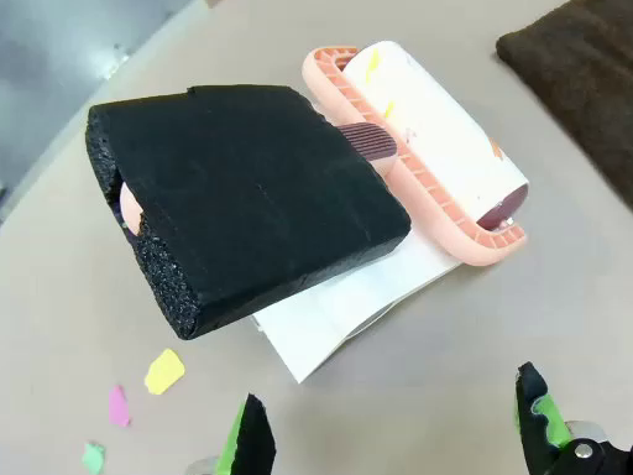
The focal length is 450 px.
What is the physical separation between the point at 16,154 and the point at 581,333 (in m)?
1.604

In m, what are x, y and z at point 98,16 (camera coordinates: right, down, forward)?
(-0.657, -0.652, 1.115)

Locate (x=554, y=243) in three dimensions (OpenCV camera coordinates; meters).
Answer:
(0.131, 0.003, 0.224)

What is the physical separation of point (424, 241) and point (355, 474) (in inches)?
5.57

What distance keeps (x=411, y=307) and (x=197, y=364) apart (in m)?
0.134

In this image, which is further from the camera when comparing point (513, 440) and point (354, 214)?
point (513, 440)

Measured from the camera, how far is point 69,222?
0.310 m

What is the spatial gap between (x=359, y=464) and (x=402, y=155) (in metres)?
0.167

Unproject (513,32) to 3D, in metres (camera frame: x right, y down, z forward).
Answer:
(0.122, -0.130, 0.243)

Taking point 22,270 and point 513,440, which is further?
point 22,270

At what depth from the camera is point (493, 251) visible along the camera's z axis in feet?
0.584

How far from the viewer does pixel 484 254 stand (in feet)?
0.582

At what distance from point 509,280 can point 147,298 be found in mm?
223

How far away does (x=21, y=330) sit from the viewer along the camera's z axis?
0.307 meters

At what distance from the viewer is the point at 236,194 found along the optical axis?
12.7 cm

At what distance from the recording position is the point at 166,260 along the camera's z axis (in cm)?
11.0

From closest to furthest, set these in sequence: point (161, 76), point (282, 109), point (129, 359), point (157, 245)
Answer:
point (157, 245) < point (282, 109) < point (129, 359) < point (161, 76)

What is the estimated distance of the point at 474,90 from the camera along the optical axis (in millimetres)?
251

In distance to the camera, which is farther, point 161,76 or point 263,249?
point 161,76

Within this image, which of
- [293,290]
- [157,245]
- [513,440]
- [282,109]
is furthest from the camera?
[513,440]

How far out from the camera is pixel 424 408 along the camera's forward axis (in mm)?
226

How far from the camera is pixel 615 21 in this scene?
0.223 meters

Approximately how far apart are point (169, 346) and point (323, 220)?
0.590 ft
